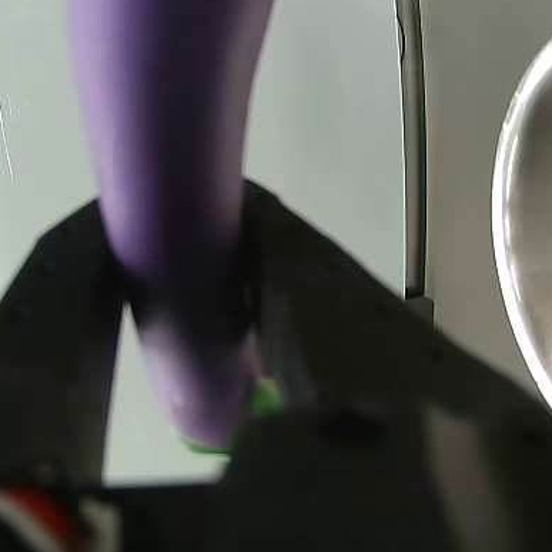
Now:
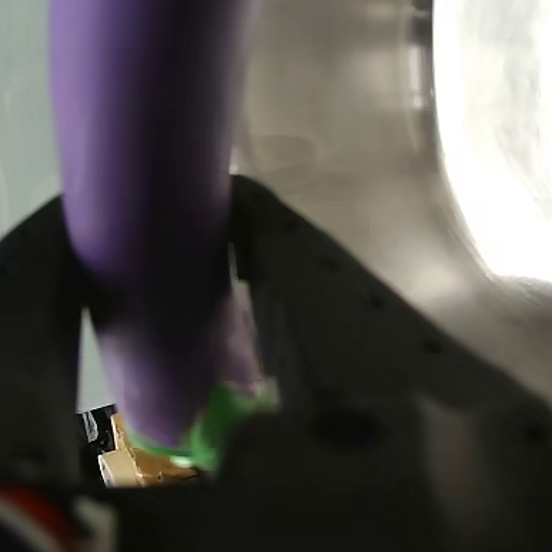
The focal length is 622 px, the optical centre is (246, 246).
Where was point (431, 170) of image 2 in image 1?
out of view
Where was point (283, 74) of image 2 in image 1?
[541, 227]
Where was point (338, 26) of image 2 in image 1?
out of view
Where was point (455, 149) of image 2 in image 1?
out of view
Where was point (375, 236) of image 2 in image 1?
out of view
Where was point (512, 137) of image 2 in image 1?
out of view
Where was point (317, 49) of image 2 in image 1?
out of view
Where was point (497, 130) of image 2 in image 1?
out of view
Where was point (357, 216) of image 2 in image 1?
out of view
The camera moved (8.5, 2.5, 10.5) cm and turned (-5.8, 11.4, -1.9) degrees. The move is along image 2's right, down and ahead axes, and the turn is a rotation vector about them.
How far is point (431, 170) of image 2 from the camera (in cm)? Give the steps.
Match in image 1: out of view, so can't triangulate
Depth by eye ≈ 23.9 cm
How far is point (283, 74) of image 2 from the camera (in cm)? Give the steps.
Match in image 1: (541, 227)
Lens distortion: too large to triangulate
Depth by eye ≈ 22.1 cm
